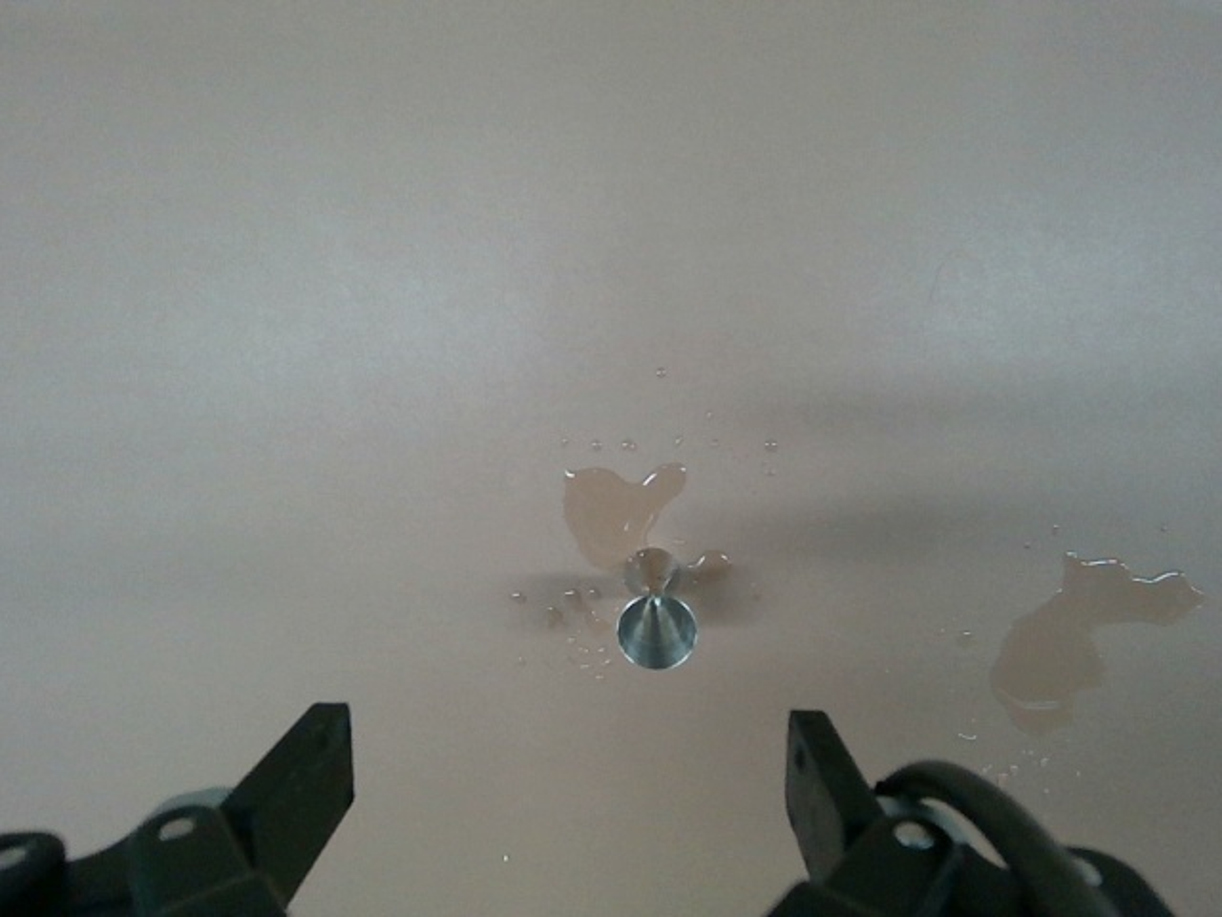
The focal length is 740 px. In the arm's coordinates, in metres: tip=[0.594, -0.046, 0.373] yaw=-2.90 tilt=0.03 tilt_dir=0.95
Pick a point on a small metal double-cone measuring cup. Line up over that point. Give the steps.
Small metal double-cone measuring cup: pixel (659, 619)
Where the gripper would land: (614, 496)
Offset right in the picture ≈ 0.028 m
Offset up in the picture ≈ -0.061 m
Picture right, in the arm's axes = (cos(yaw), sin(yaw)) = (cos(-2.90), sin(-2.90)) = (-0.971, -0.239)
Picture up, in the arm's axes = (-sin(yaw), cos(yaw)) = (0.239, -0.971)
Move = offset right · picture right + offset up · picture up = 0.028 · (-0.971, -0.239) + (-0.061) · (0.239, -0.971) = (-0.042, 0.053) m
New position = tip + move = (0.594, -0.046) + (-0.042, 0.053) = (0.552, 0.007) m
Length of the move = √((-0.042)² + 0.053²) = 0.068 m
Lined up before moving (within 0.02 m)? 0.068 ≥ 0.02, so no
